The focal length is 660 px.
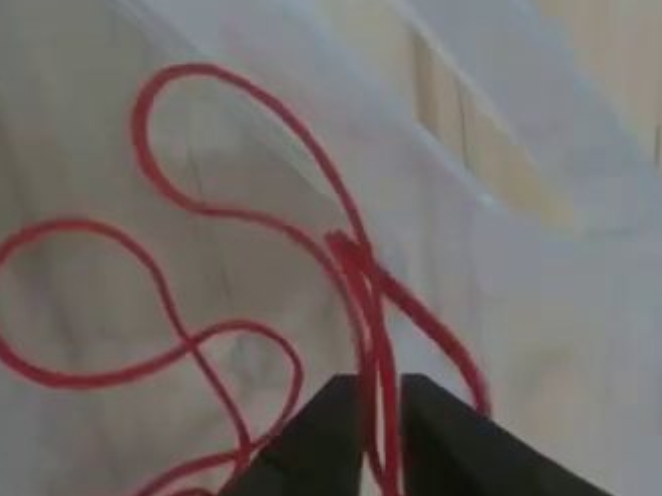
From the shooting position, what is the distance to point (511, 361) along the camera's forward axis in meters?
0.17

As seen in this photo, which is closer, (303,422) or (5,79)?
(303,422)

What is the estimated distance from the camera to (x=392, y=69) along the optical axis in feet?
0.44

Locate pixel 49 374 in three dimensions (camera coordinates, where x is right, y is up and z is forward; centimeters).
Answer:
(-5.4, -2.4, 12.3)

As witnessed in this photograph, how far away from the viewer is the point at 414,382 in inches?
3.96

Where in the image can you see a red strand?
[255,216]

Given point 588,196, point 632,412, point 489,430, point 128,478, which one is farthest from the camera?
point 632,412

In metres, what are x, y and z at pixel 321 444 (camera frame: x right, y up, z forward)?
(-0.001, -0.023, 0.077)

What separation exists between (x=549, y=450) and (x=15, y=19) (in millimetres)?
161

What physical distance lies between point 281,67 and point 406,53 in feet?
0.09

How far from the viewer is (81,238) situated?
118 millimetres

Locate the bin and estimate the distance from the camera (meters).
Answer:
(638, 303), 0.175 meters

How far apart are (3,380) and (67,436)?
1.7cm

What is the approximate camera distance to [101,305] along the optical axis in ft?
0.40

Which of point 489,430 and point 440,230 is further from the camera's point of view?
point 440,230

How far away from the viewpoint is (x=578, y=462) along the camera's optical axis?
18.3 cm

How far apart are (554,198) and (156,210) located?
92 mm

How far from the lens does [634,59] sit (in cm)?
15.4

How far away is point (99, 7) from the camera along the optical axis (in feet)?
0.37
